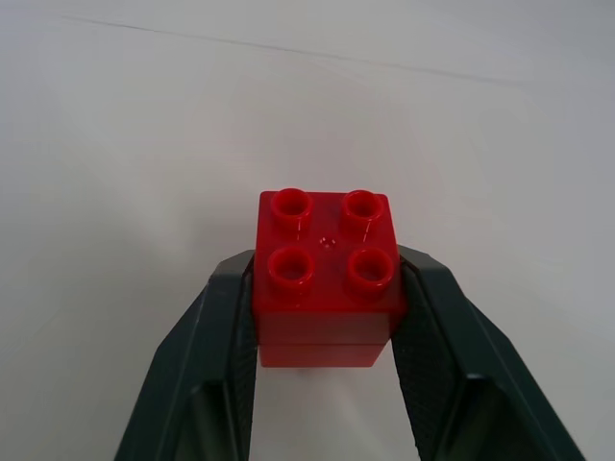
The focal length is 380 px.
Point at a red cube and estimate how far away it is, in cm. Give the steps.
Position in the image: (327, 273)
Edge pixels: (254, 278), (401, 278)
Size in pixels = 401 - 254 = 147 px
Actual size ≈ 3.0 cm
Distance from the camera = focal length * actual size / size in pixels = 380 * 3.0 / 147 = 7.8 cm
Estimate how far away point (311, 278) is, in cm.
7.4
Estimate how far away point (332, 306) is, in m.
0.074
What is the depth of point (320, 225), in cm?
8.4
